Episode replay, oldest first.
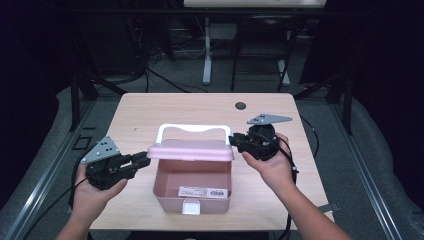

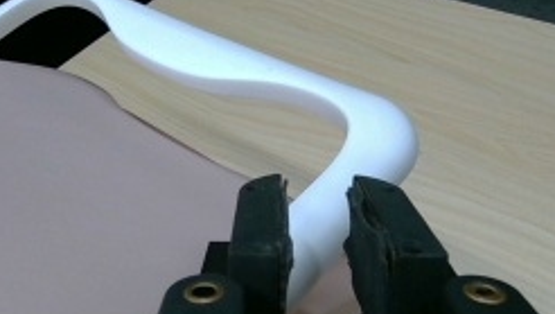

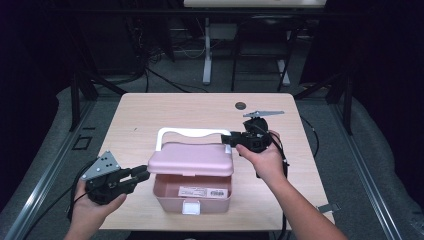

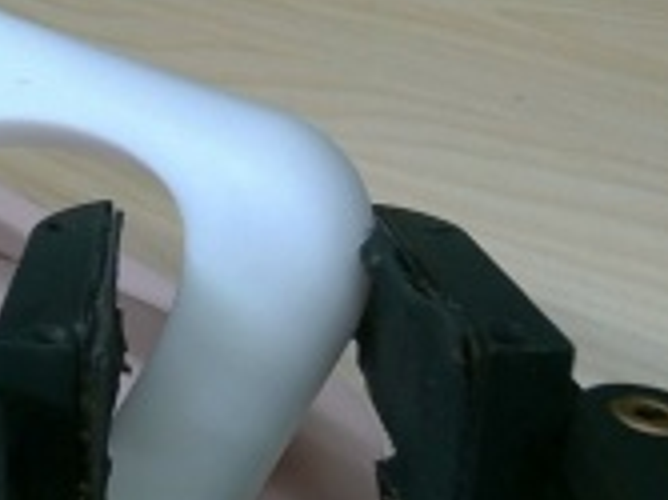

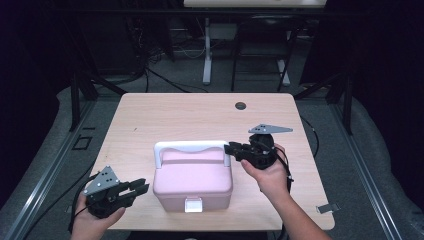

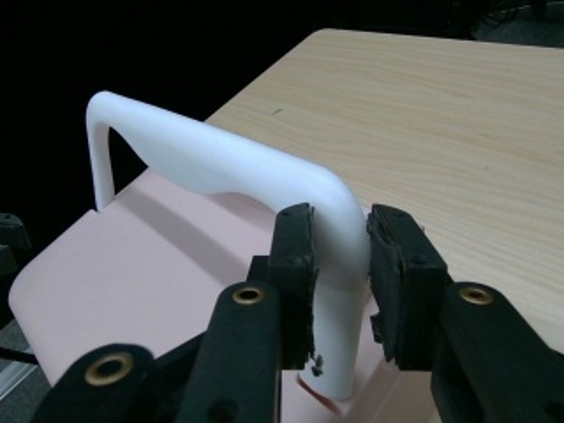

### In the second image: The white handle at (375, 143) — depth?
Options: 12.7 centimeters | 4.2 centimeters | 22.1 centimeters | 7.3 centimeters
12.7 centimeters

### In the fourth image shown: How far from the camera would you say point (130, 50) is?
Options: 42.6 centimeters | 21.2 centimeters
42.6 centimeters

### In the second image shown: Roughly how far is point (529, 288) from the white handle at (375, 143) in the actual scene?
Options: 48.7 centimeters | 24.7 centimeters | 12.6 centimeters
24.7 centimeters

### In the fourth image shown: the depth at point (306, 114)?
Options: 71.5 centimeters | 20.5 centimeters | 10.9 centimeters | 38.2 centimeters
38.2 centimeters

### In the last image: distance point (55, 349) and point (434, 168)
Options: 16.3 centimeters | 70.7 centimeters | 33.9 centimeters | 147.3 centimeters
33.9 centimeters

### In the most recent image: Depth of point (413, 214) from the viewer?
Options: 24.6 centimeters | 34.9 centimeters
34.9 centimeters

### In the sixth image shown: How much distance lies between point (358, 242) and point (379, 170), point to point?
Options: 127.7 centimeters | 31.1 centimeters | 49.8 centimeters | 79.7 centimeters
31.1 centimeters

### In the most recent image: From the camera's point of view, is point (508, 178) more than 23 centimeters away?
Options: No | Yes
Yes

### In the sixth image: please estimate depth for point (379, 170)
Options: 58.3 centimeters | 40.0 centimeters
40.0 centimeters

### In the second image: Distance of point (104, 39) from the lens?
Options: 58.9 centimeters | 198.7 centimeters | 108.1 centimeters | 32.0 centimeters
58.9 centimeters

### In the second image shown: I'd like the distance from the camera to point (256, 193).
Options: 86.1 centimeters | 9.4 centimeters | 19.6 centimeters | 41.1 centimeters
9.4 centimeters

